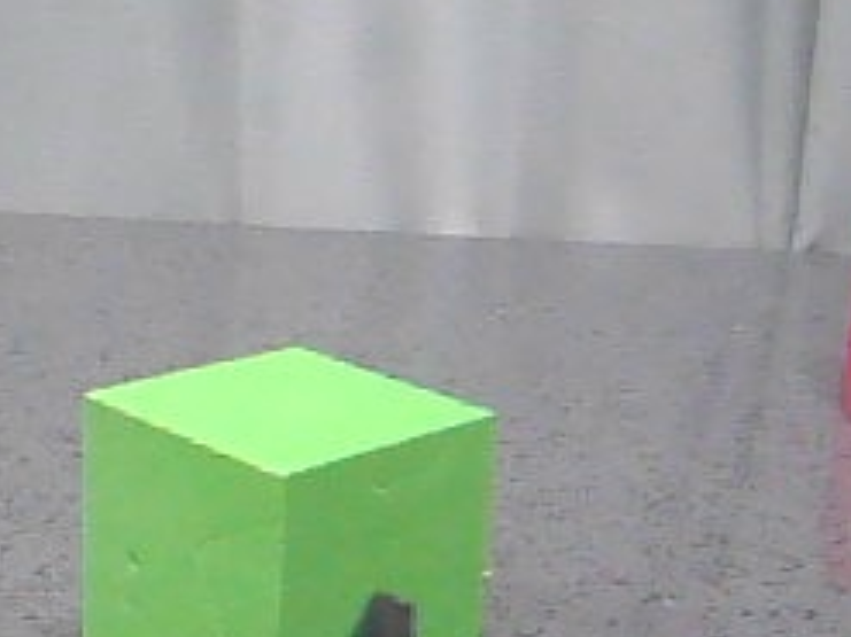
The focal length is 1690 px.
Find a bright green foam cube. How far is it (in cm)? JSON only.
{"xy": [280, 549], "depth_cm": 30.6}
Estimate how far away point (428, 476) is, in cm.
33.0
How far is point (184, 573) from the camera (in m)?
0.327
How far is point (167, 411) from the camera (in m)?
0.331
